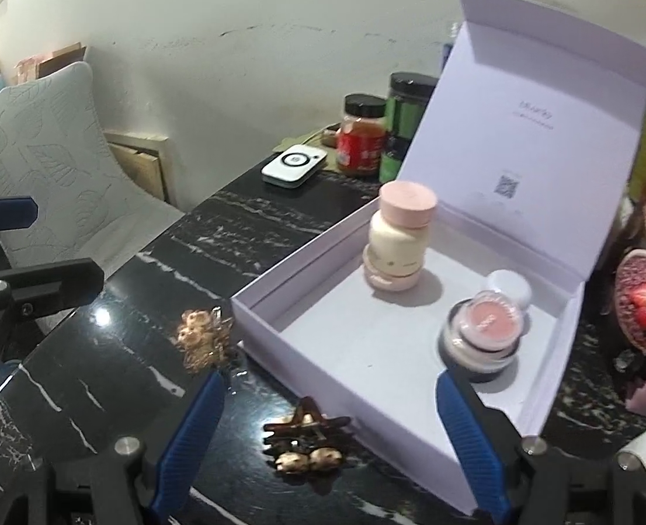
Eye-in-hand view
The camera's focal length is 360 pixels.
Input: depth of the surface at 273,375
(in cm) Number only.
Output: 26.9
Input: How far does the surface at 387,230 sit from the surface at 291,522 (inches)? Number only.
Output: 9.3
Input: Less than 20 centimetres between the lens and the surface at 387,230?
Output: No.
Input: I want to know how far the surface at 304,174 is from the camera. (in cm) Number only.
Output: 47.6
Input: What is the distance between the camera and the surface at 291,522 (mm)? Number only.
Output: 185
